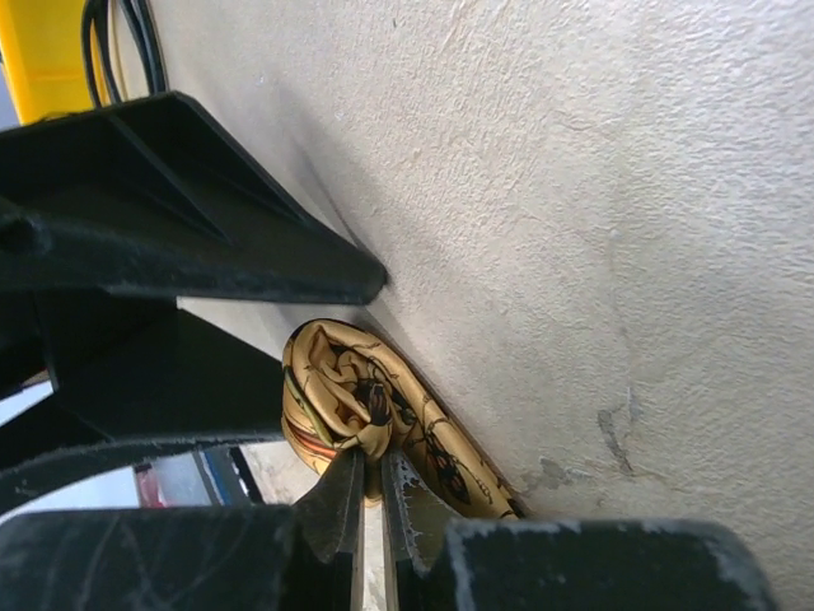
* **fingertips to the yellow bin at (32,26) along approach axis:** 34.2 cm.
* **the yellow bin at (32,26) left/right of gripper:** Left.
